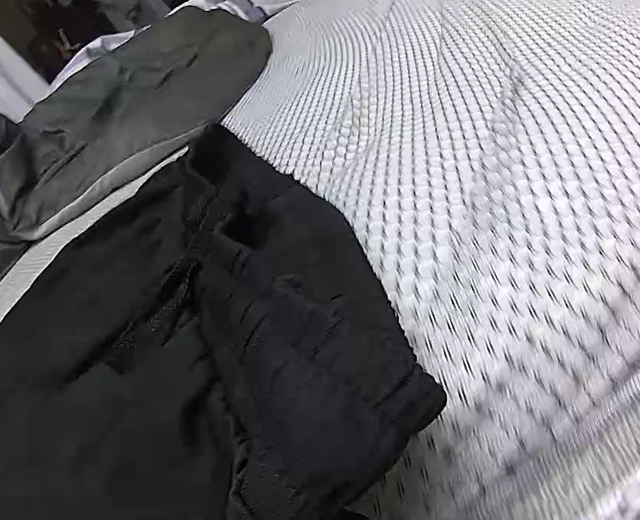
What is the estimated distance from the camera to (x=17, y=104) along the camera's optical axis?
62.85 inches

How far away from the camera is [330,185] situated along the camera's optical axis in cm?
30.3

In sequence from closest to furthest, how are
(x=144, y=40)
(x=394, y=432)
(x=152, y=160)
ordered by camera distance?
(x=394, y=432), (x=152, y=160), (x=144, y=40)

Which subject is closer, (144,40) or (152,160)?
(152,160)

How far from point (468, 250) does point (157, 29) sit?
3.556ft

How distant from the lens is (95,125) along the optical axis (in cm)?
83.6

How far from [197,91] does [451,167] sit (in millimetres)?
539

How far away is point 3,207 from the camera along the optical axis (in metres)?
0.76

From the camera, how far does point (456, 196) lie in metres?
0.23

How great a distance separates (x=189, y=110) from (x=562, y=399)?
23.70 inches

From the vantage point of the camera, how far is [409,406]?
0.12m

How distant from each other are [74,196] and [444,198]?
650 millimetres

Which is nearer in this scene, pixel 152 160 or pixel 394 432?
pixel 394 432

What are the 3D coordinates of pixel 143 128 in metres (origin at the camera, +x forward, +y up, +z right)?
(0.647, 0.207, -0.256)

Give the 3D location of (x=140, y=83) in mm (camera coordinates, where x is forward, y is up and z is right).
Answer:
(893, 392, -364)

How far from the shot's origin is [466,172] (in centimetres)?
24.1

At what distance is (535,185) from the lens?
204mm

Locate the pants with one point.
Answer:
[64,413]
